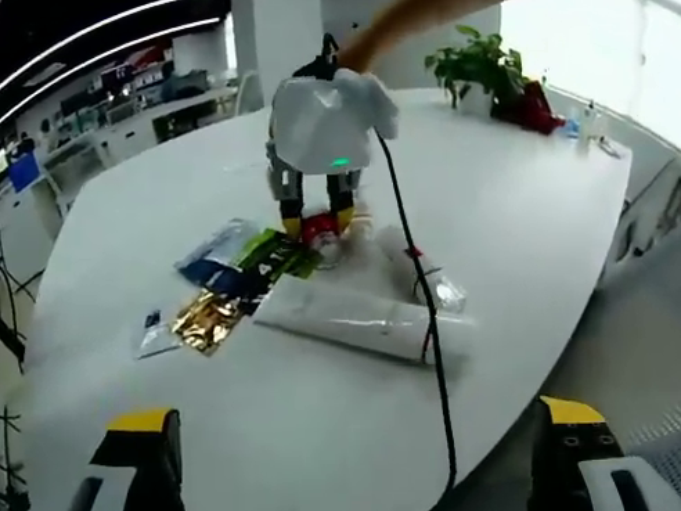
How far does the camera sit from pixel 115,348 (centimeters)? 23.3 centimeters, roughly.
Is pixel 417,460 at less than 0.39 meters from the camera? Yes
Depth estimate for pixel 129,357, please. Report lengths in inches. The depth is 8.9 inches.
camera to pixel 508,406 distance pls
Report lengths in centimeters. I'd estimate 17.7 centimeters.
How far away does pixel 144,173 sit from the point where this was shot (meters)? Somewhere near 0.643 meters.
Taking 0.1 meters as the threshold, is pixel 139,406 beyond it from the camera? Yes
